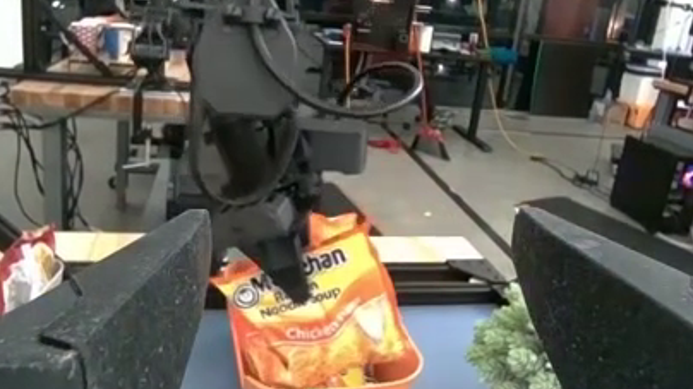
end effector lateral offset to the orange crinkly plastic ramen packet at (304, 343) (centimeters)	2.5 to the left
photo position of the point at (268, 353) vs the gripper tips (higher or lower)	lower
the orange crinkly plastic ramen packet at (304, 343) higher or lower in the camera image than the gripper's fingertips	lower
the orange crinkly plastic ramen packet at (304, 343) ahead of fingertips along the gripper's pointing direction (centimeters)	24.5
